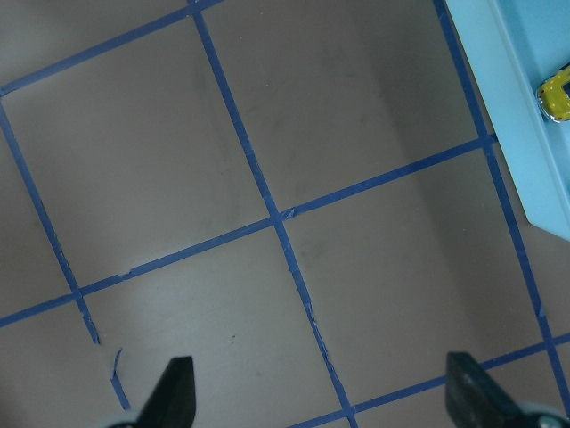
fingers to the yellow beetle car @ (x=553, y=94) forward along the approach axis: 256 mm
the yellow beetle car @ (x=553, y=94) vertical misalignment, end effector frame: Up 153 mm
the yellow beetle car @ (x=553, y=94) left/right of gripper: Right
